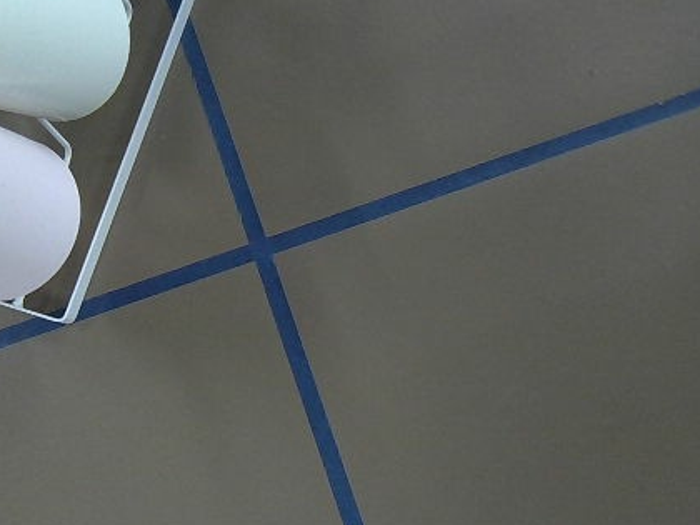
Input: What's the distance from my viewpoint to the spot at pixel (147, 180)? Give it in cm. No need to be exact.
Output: Maybe 43 cm.
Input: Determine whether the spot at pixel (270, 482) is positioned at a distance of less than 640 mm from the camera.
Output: Yes.
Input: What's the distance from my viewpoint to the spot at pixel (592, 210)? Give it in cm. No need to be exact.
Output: 43 cm from the camera.
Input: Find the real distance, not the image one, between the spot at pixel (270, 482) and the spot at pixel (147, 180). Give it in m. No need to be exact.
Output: Close to 0.18 m.
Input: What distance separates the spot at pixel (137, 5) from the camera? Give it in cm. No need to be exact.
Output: I'd say 45 cm.
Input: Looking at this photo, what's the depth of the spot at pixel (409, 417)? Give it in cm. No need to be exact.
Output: Close to 41 cm.
